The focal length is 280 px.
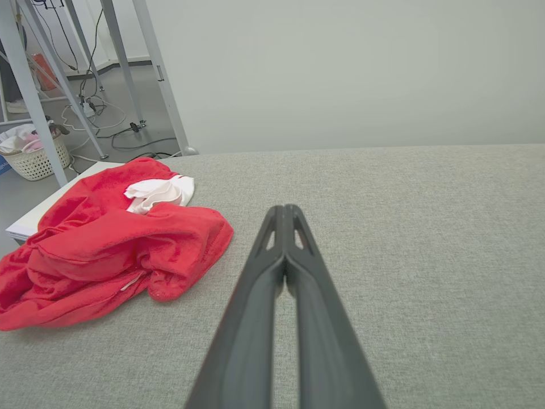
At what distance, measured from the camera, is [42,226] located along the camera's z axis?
0.862 ft

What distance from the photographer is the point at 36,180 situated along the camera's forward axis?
1.181m

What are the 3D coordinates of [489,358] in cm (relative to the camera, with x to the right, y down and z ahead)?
(15.5, 11.1, 19.4)

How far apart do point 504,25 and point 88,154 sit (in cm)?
156.4

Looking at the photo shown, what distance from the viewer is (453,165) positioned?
1.243 feet

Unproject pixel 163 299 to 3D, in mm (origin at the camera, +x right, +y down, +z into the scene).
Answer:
(-95, 82, 241)

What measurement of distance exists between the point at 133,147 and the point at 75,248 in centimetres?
128.5

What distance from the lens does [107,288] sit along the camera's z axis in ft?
0.780

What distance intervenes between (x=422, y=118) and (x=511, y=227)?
41.0cm

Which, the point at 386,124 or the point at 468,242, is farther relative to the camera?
the point at 386,124

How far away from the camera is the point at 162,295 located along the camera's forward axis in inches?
9.42

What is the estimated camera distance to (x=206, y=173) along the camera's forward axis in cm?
42.1

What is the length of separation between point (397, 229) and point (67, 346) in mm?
325

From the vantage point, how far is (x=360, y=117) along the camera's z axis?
630mm

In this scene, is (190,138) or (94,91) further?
(94,91)

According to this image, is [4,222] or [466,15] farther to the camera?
[4,222]

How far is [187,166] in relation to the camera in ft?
1.484
